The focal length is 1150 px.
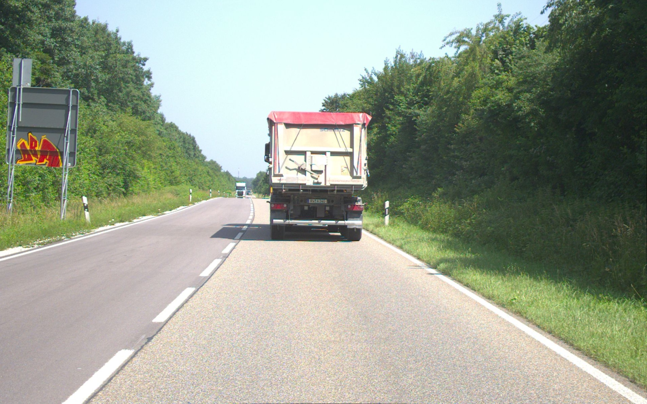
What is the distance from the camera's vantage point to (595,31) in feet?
82.3

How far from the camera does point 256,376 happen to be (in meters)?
9.17

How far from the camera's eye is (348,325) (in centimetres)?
1255

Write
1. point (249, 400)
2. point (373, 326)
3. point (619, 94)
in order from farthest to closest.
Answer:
point (619, 94) > point (373, 326) > point (249, 400)

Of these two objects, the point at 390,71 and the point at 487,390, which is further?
the point at 390,71

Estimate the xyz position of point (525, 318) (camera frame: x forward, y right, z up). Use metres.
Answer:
(13.33, 2.36, -1.39)

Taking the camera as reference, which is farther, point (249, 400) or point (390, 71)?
point (390, 71)

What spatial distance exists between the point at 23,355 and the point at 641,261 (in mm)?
9855

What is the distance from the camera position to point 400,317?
43.8 feet

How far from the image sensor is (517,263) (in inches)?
833

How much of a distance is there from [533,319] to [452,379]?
453 cm

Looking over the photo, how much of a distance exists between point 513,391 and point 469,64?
1589 inches

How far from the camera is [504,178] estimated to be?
3939 cm

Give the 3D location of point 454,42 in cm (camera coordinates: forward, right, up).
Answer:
(4844, 556, 649)

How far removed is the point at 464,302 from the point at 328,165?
560 inches

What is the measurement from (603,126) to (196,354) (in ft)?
62.7

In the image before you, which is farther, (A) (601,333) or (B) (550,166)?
(B) (550,166)

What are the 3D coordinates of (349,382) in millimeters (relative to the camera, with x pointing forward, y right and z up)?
(8942, 215, -1420)

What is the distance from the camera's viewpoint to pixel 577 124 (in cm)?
3152

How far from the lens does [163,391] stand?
28.0 ft

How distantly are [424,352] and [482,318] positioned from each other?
2992mm

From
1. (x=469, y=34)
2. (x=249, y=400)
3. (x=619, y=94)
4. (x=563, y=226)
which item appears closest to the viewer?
(x=249, y=400)

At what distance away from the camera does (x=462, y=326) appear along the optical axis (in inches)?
492
